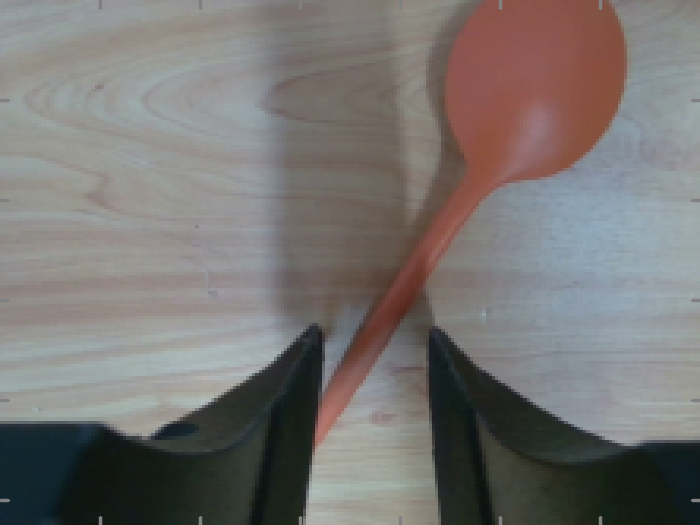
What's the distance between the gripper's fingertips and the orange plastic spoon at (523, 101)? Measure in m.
around 0.08 metres
